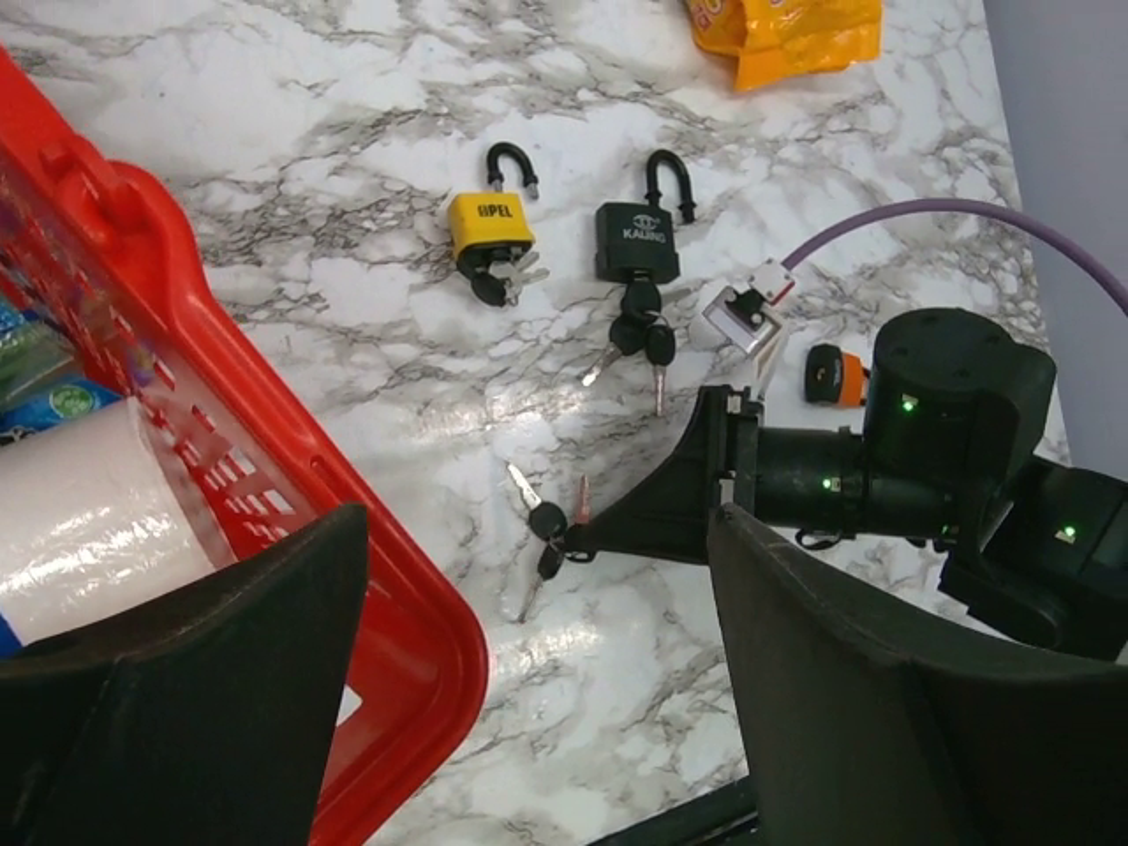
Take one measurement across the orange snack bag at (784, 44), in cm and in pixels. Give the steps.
Real span ≈ 14.3 cm
Edge pixels: (698, 44), (878, 44)
Span in pixels = 878 - 698 = 180 px
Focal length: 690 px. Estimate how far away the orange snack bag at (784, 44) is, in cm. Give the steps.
Depth = focal length · real span / span in pixels = 690 · 14.3 / 180 = 54.8 cm
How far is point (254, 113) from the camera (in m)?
0.394
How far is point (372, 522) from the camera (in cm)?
16.7
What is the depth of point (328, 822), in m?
0.165
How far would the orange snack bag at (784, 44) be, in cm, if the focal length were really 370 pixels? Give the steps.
Depth = focal length · real span / span in pixels = 370 · 14.3 / 180 = 29.4 cm
